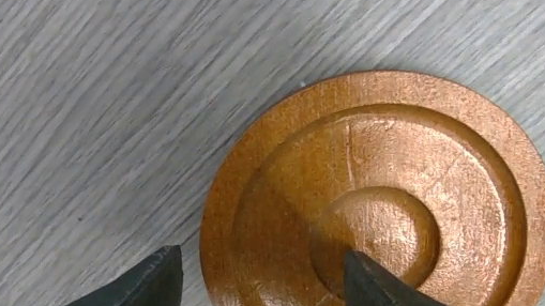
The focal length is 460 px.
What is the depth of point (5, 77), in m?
0.140
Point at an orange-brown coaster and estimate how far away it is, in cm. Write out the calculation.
Position in the image: (387, 168)
Edges: (209, 291), (538, 157)
Span in pixels = √((538 − 209)² + (291 − 157)²) = 355 px
Real span ≈ 10.6 cm
Depth = focal length × real span ÷ span in pixels = 460 × 10.6 ÷ 355 = 13.7 cm
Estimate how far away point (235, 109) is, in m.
0.141
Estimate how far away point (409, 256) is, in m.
0.148
